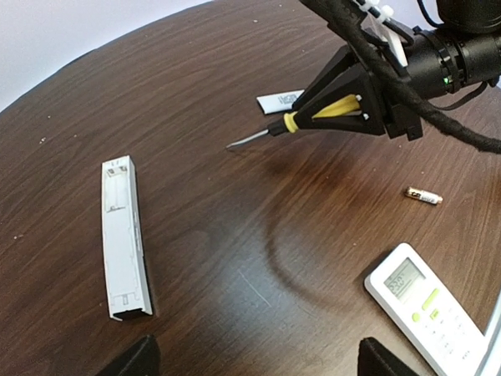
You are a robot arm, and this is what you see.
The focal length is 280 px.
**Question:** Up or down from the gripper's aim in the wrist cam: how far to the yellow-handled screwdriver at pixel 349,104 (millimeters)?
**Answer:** 76 up

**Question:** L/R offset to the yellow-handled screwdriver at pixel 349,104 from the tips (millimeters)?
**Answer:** 80 to the right

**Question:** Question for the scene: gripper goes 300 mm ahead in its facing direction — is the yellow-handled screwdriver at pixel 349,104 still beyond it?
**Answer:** no

